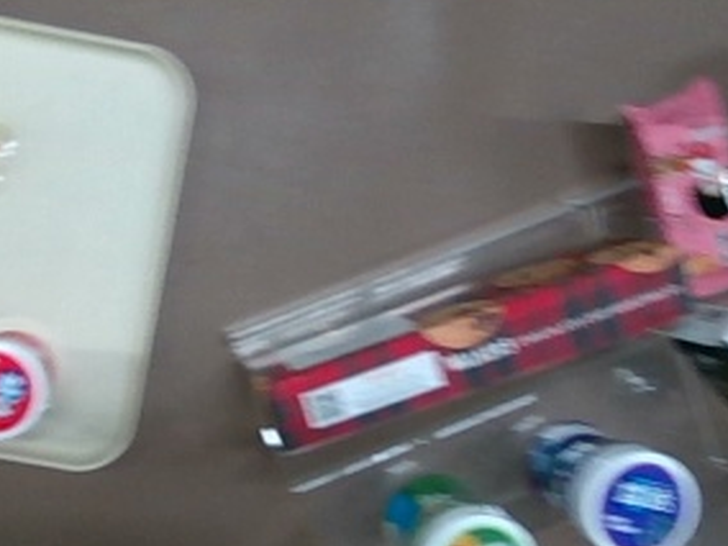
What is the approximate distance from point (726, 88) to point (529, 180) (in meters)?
0.144

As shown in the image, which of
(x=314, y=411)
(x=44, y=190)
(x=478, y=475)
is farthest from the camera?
(x=478, y=475)

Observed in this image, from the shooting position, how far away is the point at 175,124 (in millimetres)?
605

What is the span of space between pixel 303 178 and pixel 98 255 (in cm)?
13.7

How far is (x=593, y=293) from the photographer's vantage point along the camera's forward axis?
551 millimetres

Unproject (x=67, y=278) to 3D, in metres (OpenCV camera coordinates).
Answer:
(-0.183, 0.003, 0.593)

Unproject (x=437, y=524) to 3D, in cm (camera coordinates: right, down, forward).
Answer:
(3.3, 12.1, 48.3)

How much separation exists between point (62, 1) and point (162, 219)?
147mm

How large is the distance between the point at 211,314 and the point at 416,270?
5.22 inches

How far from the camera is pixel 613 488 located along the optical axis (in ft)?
1.620

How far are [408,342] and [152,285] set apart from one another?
6.84 inches

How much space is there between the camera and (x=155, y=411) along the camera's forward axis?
60.9 cm

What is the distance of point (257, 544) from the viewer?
626mm

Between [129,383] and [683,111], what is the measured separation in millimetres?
367

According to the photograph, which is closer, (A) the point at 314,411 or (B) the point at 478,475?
(A) the point at 314,411

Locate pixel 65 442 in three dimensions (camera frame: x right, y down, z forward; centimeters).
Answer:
(-18.7, 10.6, 59.6)

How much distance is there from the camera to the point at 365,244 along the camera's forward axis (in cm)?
63.5

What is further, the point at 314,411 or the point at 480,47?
the point at 480,47

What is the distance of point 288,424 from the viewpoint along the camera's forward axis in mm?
519

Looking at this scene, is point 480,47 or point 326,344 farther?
point 480,47

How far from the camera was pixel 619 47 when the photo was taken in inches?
26.32

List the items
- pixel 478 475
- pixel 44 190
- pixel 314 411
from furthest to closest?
pixel 478 475 > pixel 44 190 > pixel 314 411

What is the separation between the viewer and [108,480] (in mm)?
604
